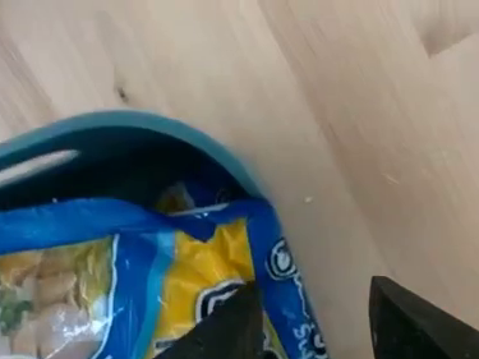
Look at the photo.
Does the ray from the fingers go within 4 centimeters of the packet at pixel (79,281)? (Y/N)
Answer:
N
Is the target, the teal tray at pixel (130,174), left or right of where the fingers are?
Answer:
Left
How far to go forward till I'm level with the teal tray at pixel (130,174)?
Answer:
58 millimeters
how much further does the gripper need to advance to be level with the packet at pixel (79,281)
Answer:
8 millimeters
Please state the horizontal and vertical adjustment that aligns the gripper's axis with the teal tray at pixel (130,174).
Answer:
66 millimeters left, 21 millimeters up
